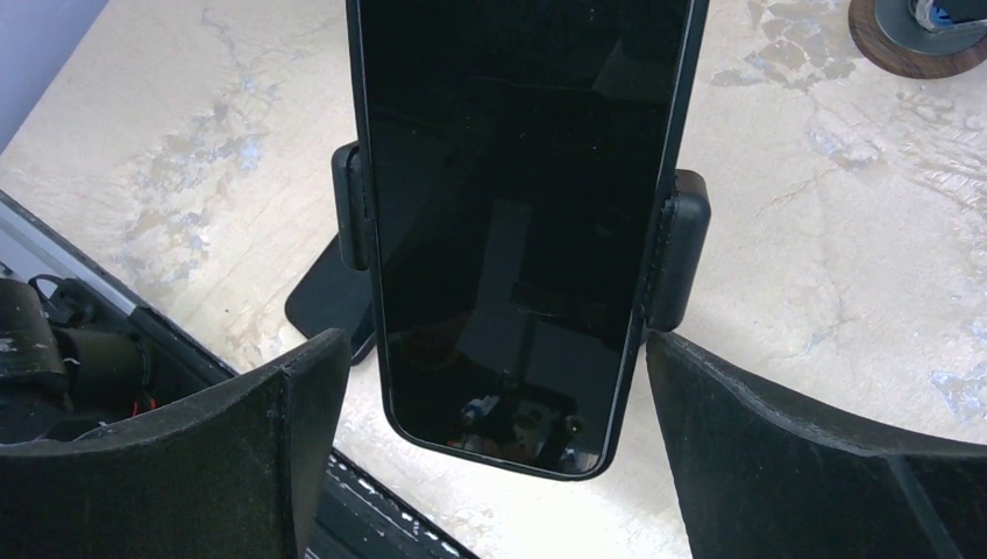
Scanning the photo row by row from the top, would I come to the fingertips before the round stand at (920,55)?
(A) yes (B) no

B

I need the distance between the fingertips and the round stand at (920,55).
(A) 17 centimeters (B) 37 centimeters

B

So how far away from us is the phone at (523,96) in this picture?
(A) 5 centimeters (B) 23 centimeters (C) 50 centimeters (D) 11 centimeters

D

